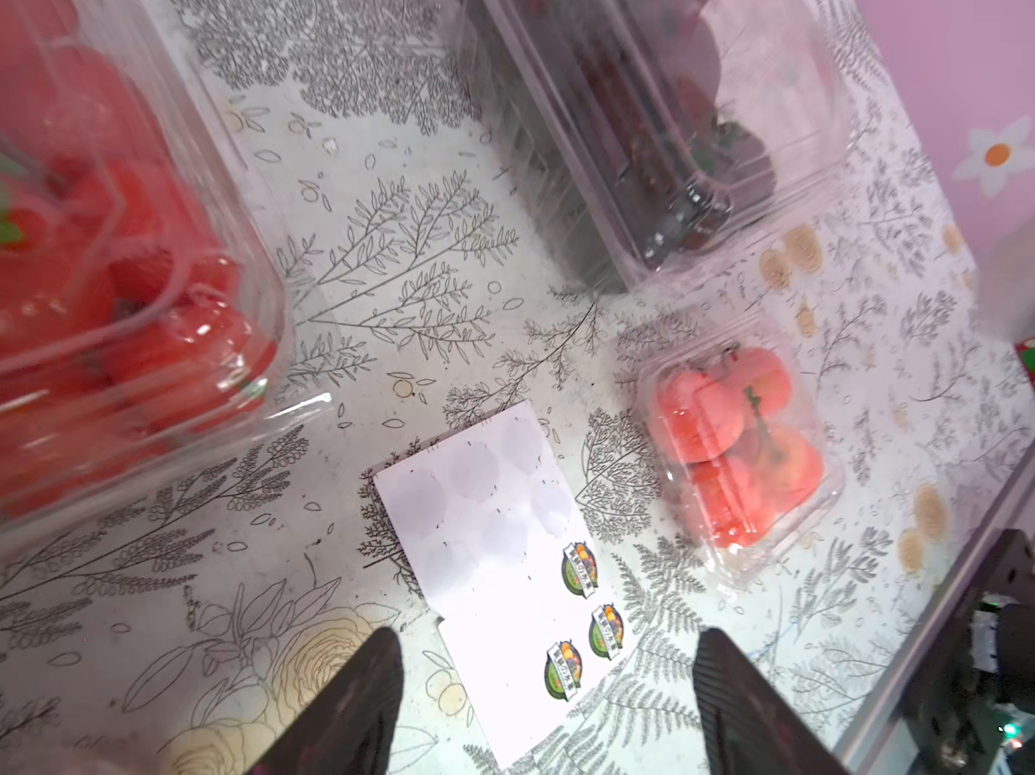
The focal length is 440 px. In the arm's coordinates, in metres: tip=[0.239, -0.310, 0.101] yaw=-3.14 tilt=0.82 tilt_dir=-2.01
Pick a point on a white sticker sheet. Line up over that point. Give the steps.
White sticker sheet: pixel (484, 530)
Where the gripper would land: (460, 587)
Gap right in the picture ≈ 0.008 m
Gap up in the picture ≈ 0.019 m
Picture right, in the arm's axes = (cos(yaw), sin(yaw)) = (cos(-3.14), sin(-3.14)) = (-1.000, -0.002)
Picture up, in the arm's axes = (-sin(yaw), cos(yaw)) = (0.002, -1.000)
Move = gap right · picture right + gap up · picture up = 0.008 · (-1.000, -0.002) + 0.019 · (0.002, -1.000) = (-0.008, -0.019) m
Target = tip + move = (0.239, -0.310) + (-0.008, -0.019) = (0.231, -0.329) m
Length of the move = √((-0.008)² + (-0.019)²) = 0.021 m
Lined up already (within 0.02 m)? 0.021 ≥ 0.02, so no
